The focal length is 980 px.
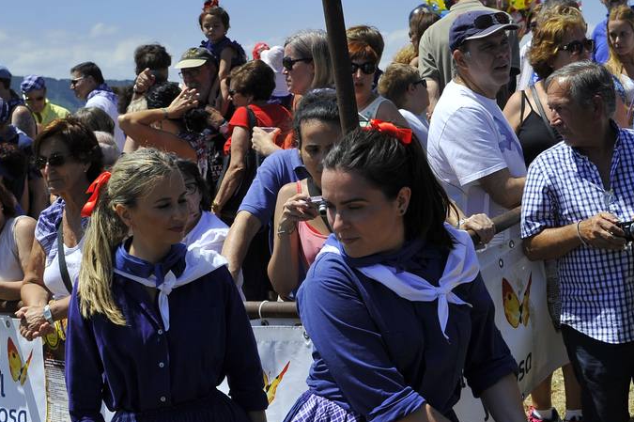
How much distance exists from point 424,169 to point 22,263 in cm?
329

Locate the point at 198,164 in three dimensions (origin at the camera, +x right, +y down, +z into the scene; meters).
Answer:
(-0.82, -0.32, 6.98)

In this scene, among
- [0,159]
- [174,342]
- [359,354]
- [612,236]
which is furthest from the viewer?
[0,159]

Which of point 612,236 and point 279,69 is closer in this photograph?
point 612,236

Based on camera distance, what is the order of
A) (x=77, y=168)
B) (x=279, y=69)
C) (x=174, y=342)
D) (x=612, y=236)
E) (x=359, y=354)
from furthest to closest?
(x=279, y=69) > (x=77, y=168) > (x=612, y=236) > (x=174, y=342) > (x=359, y=354)

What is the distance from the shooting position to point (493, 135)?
4934 mm

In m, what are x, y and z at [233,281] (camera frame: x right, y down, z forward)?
(-0.30, 0.26, 3.58)

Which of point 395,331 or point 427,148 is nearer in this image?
point 395,331

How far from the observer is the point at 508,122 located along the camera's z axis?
5341 mm

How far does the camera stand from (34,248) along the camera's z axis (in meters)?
5.15

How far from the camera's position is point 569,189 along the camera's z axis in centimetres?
427

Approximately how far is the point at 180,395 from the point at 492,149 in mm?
2271

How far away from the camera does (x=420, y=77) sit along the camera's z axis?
629 centimetres

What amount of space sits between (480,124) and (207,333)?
2.14 m

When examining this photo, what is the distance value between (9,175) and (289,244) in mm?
2971

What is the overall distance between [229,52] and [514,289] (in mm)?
5690

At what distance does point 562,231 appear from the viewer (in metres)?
4.18

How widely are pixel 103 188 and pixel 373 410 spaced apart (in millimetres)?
1422

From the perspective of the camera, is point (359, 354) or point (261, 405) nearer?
point (359, 354)

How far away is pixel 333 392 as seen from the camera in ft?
9.14

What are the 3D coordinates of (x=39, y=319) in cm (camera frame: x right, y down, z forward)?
(-127, 50, 465)

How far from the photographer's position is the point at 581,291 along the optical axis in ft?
13.8

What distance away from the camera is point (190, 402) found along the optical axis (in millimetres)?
3373
